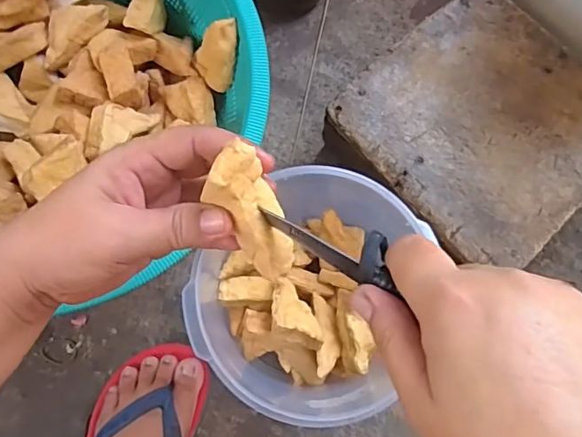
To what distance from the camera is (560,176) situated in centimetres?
51.4

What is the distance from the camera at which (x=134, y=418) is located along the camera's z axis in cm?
53.1

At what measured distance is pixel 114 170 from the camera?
25.1 centimetres

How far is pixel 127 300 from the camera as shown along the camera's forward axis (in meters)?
0.60

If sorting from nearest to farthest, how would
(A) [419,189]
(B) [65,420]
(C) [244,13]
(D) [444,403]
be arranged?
(D) [444,403] → (C) [244,13] → (A) [419,189] → (B) [65,420]

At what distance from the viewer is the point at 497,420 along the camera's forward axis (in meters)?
0.16

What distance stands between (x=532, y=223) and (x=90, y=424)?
19.08 inches

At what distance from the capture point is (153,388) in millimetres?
554

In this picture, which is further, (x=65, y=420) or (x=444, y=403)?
(x=65, y=420)

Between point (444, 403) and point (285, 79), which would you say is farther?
point (285, 79)

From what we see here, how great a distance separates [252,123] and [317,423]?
237 mm

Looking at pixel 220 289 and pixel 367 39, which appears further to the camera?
pixel 367 39

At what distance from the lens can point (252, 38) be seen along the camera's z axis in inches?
16.94

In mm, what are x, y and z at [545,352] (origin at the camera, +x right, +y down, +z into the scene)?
(78, 40, 166)

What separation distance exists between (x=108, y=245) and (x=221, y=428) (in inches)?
15.68

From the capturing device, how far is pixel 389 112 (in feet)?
1.71

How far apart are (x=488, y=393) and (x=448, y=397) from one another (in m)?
0.01

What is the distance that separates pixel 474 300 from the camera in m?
0.18

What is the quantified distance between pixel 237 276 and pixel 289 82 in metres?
0.28

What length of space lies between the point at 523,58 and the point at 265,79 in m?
0.29

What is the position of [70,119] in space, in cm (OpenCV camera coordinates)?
(-19.7, -8.9, 45.7)

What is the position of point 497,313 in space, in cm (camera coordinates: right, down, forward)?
(6.7, 3.0, 17.4)

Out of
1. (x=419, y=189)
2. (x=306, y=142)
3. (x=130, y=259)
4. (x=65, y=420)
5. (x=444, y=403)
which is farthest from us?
(x=306, y=142)
